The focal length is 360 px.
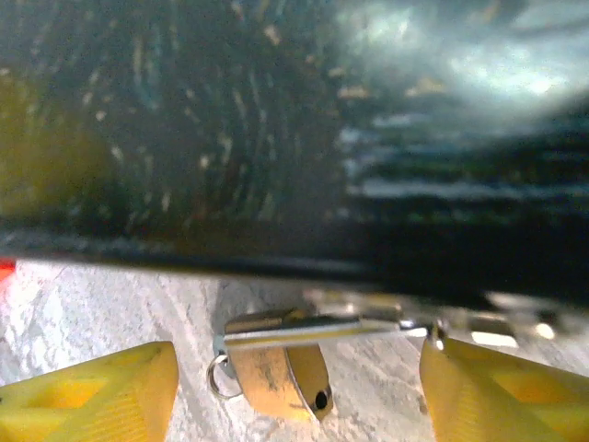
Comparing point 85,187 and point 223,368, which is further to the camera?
point 223,368

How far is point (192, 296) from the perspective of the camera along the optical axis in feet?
0.434

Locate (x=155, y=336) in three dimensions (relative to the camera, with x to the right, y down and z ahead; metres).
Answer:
(-0.053, 0.044, 0.136)

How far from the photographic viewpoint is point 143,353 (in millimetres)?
82

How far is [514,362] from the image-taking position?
75mm

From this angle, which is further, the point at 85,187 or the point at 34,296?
the point at 34,296

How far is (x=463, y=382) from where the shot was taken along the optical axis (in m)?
0.072

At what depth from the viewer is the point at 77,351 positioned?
0.150 metres

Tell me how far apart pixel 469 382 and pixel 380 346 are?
3.8 cm

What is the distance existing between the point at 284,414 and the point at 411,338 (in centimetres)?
4.2

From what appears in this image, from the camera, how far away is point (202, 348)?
5.02 inches

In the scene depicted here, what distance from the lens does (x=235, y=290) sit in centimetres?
12.6

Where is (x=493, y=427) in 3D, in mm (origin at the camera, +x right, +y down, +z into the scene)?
(34, 36, 61)

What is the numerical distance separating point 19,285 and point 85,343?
0.171ft

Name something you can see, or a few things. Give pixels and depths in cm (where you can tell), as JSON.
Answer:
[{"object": "thin wire ring", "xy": [216, 378]}, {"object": "starry-night box", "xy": [231, 128], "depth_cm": 3.2}, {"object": "flat silver strip", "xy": [313, 331]}, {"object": "small brass padlock", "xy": [270, 380], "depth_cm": 9.8}]

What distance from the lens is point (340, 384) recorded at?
0.354ft

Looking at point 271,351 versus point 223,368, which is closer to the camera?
point 271,351
